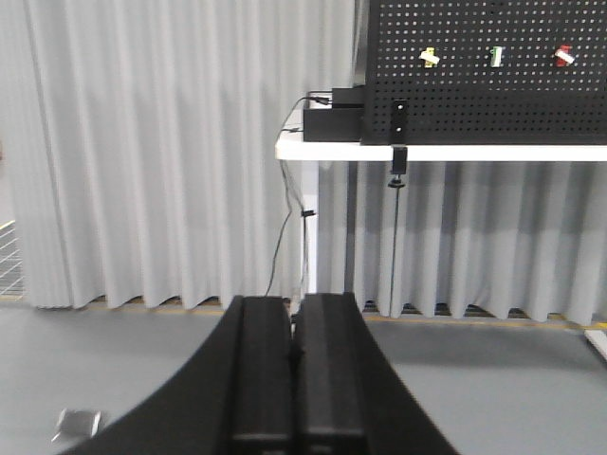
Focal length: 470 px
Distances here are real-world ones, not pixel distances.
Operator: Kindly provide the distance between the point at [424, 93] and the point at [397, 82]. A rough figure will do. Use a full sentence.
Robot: The distance of the point at [424, 93] from the point at [397, 82] is about 6 cm.
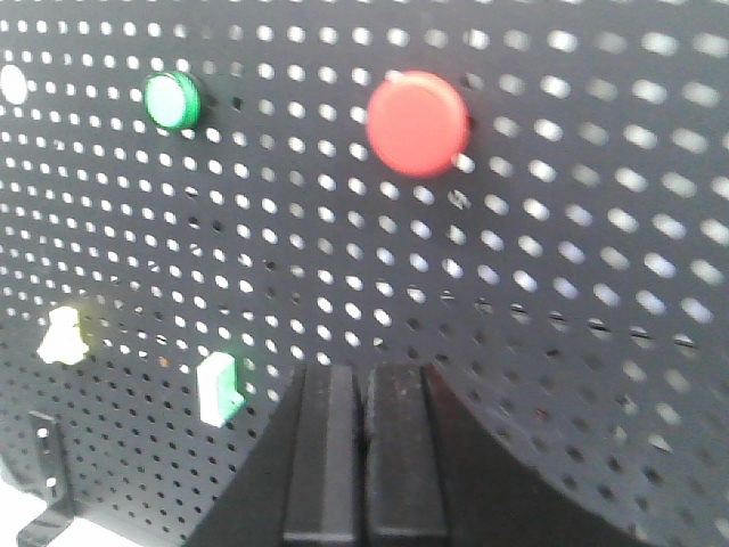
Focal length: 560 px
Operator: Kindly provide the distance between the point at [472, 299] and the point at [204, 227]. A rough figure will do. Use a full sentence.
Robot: The distance of the point at [472, 299] from the point at [204, 227] is about 15 cm.
